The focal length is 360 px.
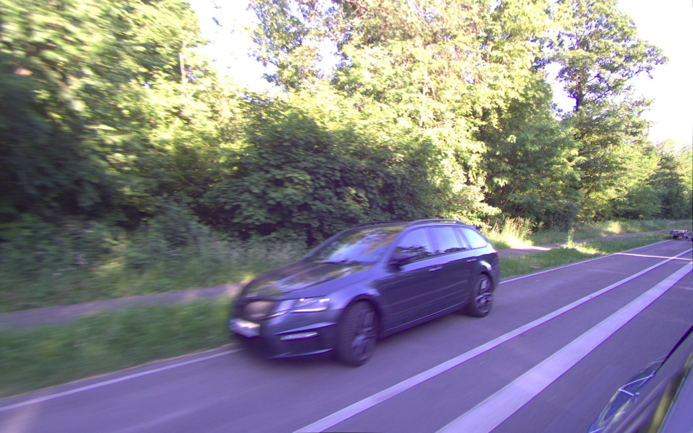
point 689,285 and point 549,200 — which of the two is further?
point 549,200

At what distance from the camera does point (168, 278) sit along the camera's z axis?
782cm

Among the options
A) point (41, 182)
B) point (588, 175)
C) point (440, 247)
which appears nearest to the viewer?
point (440, 247)

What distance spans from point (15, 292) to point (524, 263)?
1230cm

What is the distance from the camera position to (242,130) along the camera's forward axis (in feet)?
35.2

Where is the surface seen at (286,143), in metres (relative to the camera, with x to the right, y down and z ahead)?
(-1.67, -2.00, 10.83)

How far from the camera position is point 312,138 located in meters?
10.9

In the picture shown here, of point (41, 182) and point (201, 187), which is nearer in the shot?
point (41, 182)

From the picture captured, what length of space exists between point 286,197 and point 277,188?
49cm

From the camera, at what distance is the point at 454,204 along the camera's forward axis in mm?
18064

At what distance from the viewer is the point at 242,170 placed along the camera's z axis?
1292cm

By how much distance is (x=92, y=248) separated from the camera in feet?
24.3

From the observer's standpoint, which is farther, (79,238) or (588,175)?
(588,175)

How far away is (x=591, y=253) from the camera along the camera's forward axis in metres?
14.2

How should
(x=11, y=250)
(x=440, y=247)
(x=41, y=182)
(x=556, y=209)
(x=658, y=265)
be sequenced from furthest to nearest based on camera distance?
(x=556, y=209) → (x=658, y=265) → (x=41, y=182) → (x=11, y=250) → (x=440, y=247)

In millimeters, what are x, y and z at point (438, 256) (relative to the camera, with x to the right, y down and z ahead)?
(1285, 563, 4751)

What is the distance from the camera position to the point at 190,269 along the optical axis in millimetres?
7771

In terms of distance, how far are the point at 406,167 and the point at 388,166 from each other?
1718 millimetres

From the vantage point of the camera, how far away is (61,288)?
20.8ft

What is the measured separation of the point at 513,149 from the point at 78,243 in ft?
67.4

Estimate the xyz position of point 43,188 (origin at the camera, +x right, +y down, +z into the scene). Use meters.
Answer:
(-6.13, -0.47, 7.36)

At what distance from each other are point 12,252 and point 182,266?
2.95 metres

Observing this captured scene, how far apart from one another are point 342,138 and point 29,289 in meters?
8.80
